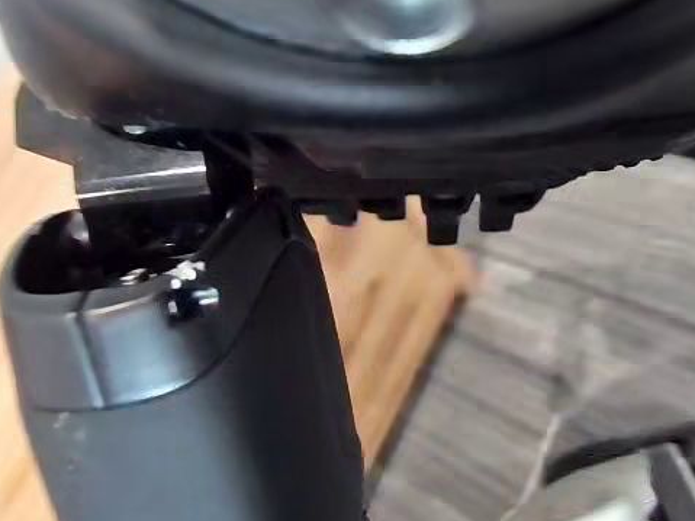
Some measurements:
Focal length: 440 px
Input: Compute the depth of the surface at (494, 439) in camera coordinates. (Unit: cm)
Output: About 59.7 cm.
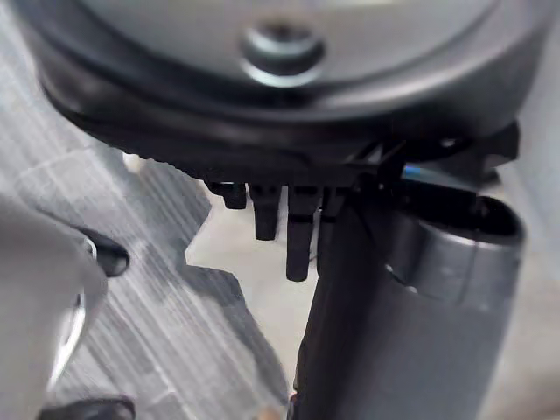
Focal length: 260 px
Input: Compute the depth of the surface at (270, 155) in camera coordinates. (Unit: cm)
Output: About 6.8 cm.
